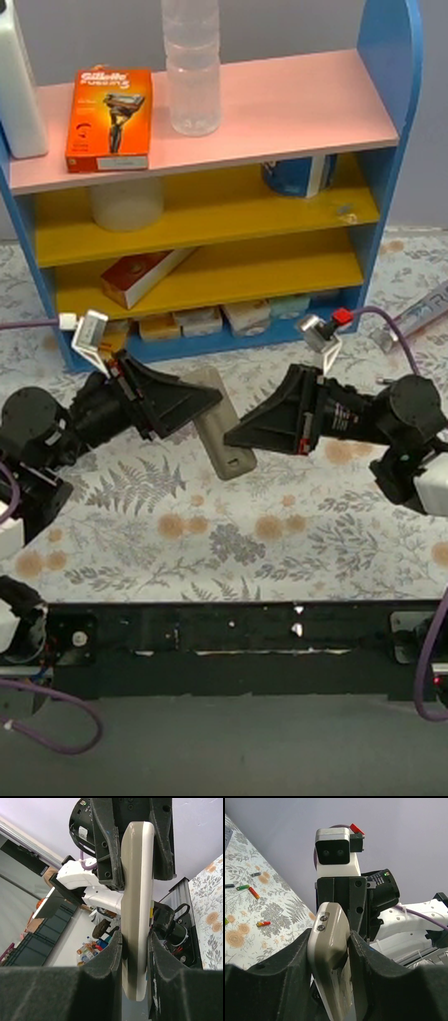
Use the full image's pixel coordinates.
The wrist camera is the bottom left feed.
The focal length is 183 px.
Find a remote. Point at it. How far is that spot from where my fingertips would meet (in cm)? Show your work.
Where the fingertips would meet: at (136, 935), depth ≈ 14.9 cm
Remote: at (137, 868), depth ≈ 11.1 cm
Ahead = object depth − fingertip depth = 11.1 − 14.9 = -3.8 cm
Right of the fingertips ≈ 0.1 cm
Down from the fingertips ≈ -4.6 cm
Distance = √(ahead² + right² + down²) = √((-3.8)² + 0.1² + (-4.6)²) = 6.0 cm
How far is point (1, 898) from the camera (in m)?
2.41
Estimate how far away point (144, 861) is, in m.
0.11
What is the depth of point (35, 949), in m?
2.31
